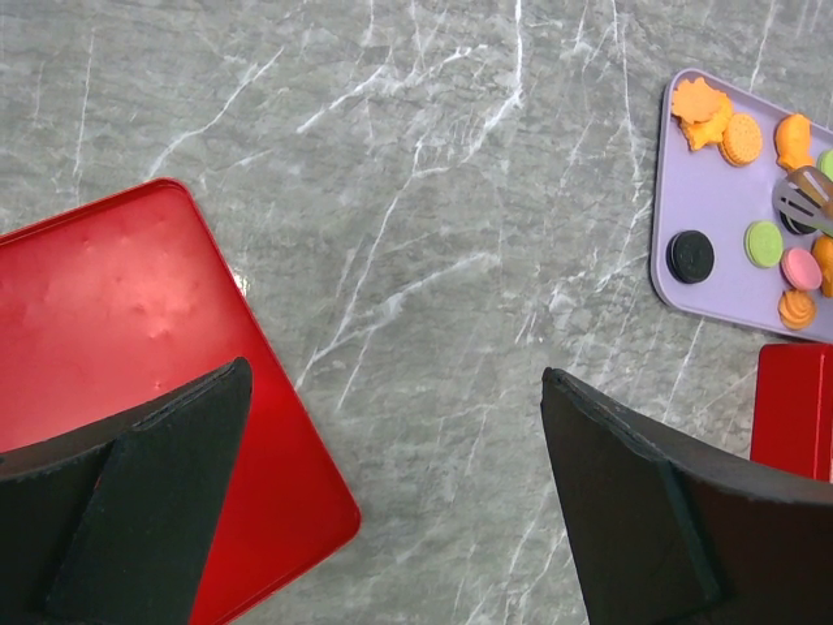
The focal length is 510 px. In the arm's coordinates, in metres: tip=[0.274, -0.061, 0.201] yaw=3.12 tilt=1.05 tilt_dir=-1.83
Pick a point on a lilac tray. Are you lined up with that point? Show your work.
Lilac tray: pixel (710, 195)
Going straight down, the gripper lands at: (295, 375)
Error right in the picture ≈ 0.364 m
Error up in the picture ≈ 0.169 m
Picture right, in the arm's axes = (cos(yaw), sin(yaw)) = (cos(3.12), sin(3.12)) = (-1.000, 0.022)
Picture up, in the arm's axes = (-sin(yaw), cos(yaw)) = (-0.022, -1.000)
Move = error right · picture right + error up · picture up = 0.364 · (-1.000, 0.022) + 0.169 · (-0.022, -1.000) = (-0.368, -0.161) m
Goal = tip + move = (0.274, -0.061) + (-0.368, -0.161) = (-0.094, -0.222) m
Distance to move = √((-0.368)² + (-0.161)²) = 0.402 m
Lined up (within 0.02 m)? 0.402 ≥ 0.02, so no
